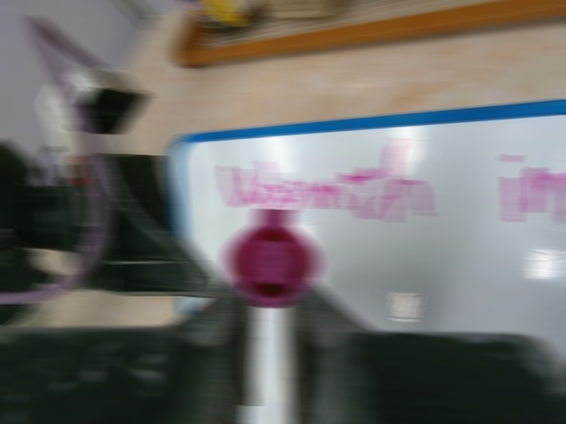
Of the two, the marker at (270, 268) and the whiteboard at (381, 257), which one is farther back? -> The whiteboard.
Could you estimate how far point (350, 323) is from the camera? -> Roughly 8.0 cm.
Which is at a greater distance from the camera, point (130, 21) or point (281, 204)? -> Point (130, 21).
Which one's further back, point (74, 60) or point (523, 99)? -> Point (74, 60).
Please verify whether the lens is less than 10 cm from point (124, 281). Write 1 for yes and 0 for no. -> 0
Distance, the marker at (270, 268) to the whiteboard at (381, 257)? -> Roughly 11.3 cm.
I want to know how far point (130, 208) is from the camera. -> Roughly 23.4 cm.
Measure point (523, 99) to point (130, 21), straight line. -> Roughly 74.8 cm.
